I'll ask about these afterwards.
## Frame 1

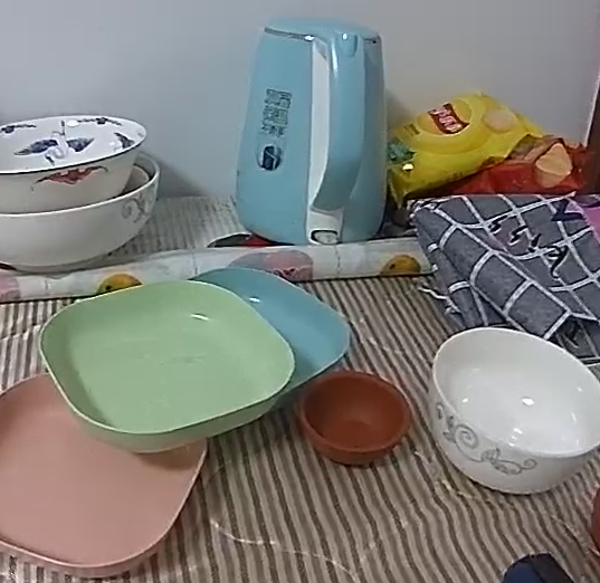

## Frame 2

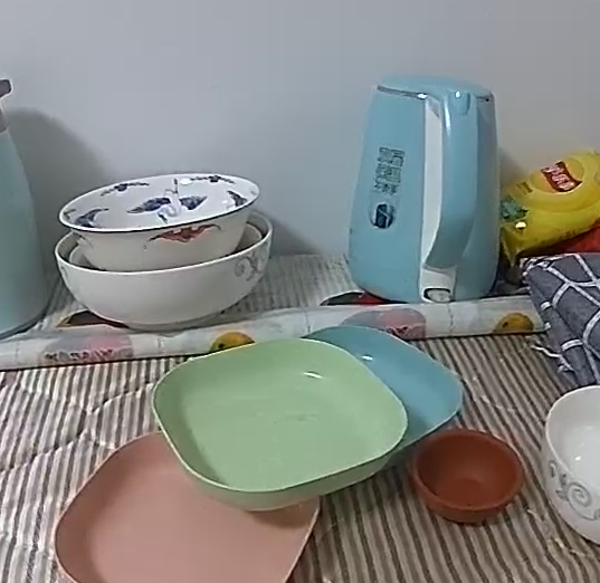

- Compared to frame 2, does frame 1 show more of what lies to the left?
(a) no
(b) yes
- (a) no
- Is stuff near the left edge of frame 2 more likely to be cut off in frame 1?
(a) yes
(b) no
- (a) yes
